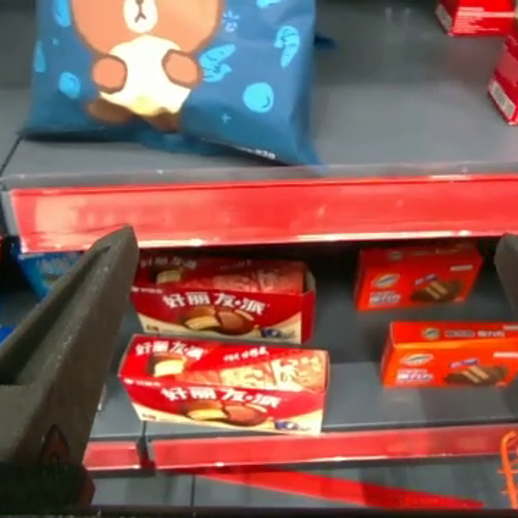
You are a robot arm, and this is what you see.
Comparing how far the cracker box at pixel column 249, row 387 and the blue bear-print chips bag are from the camera, the farther is the cracker box.
Lengthwise, the cracker box at pixel column 249, row 387 comes in at around 23 cm.
